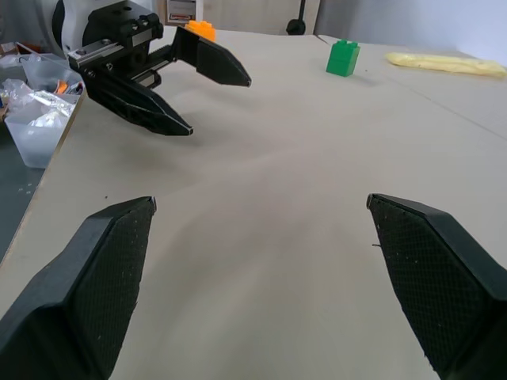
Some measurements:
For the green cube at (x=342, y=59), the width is 3.8 cm.
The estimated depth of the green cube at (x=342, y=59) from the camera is 42.9 cm.
